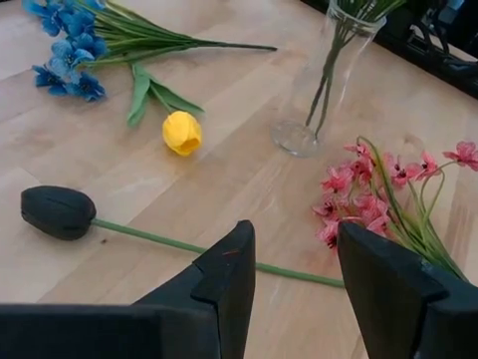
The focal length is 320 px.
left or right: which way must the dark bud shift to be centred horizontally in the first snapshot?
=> right
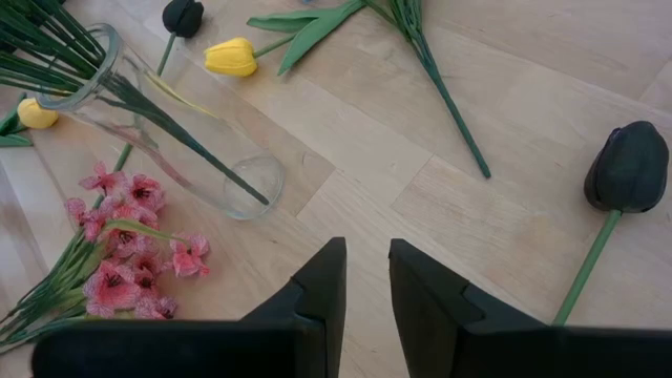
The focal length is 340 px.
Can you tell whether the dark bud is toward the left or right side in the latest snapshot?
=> right
